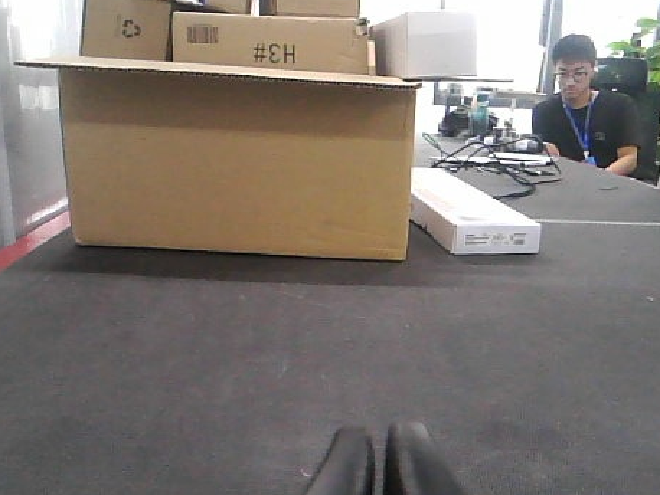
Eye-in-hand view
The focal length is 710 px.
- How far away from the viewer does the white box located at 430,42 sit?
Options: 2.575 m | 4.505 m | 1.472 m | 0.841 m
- 0.841 m
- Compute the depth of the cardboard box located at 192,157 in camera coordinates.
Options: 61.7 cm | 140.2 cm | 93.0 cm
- 93.0 cm
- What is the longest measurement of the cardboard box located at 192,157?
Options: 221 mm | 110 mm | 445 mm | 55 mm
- 445 mm
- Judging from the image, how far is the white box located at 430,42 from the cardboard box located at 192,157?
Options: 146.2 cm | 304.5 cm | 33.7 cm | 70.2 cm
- 33.7 cm
